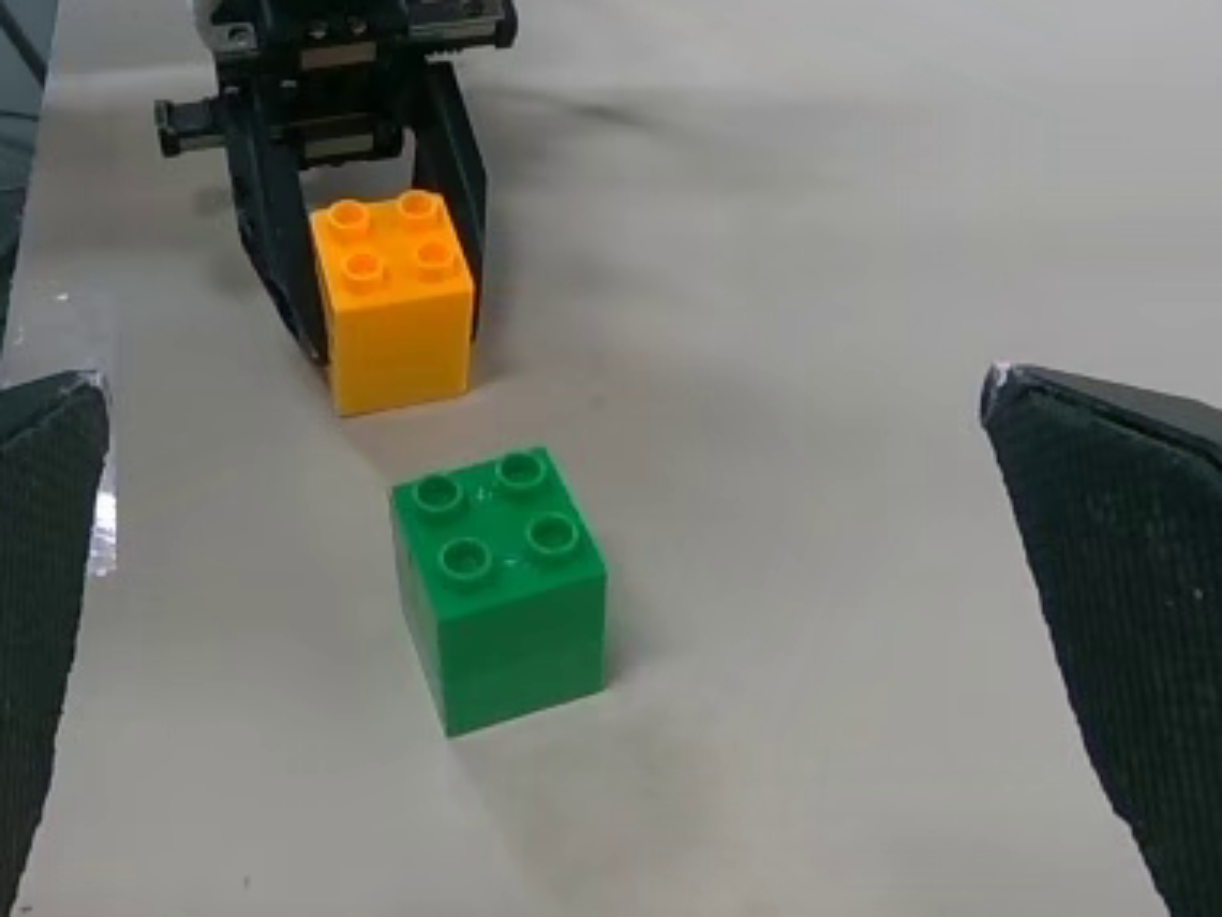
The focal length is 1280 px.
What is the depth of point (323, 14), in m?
0.30
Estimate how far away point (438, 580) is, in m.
0.21
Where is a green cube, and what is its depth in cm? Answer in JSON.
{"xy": [503, 577], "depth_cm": 20.7}
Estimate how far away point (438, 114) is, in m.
0.31
